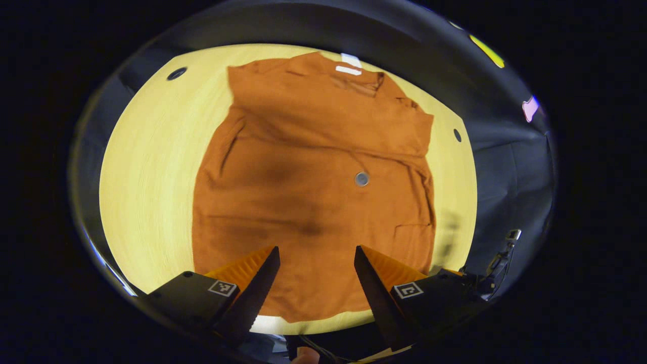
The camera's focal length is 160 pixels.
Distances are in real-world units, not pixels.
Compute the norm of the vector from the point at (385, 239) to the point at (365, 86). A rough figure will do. I'd say 0.37 m.
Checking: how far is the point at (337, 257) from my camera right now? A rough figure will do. Roughly 0.22 m.
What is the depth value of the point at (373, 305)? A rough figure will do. Close to 0.08 m.
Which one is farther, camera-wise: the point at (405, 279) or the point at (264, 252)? The point at (264, 252), it's more distant.
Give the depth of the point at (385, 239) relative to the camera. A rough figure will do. Its depth is about 0.25 m.
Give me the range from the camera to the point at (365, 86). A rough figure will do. It's roughly 0.29 m from the lens.
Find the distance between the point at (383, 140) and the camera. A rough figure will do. Estimated at 0.28 m.
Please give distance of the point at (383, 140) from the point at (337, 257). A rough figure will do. 0.25 m or so.
